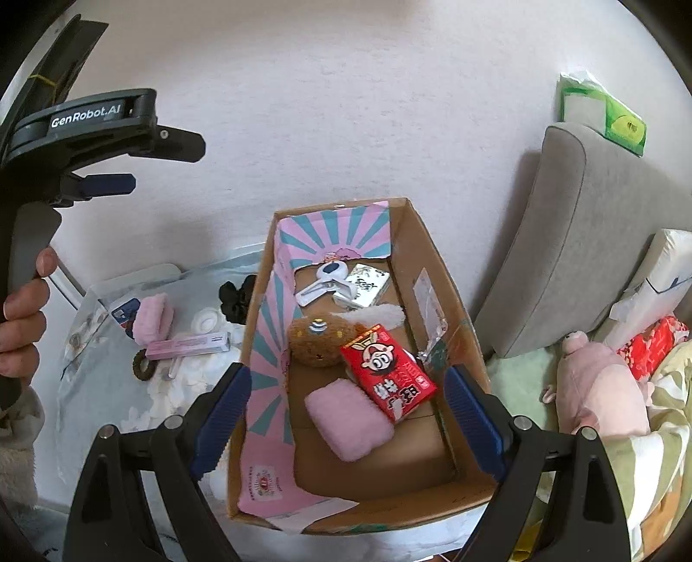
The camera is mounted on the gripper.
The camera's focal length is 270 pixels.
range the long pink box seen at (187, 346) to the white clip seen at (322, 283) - 19.8 cm
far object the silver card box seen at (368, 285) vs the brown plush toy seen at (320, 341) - The silver card box
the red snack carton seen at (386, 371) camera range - 22.9 cm
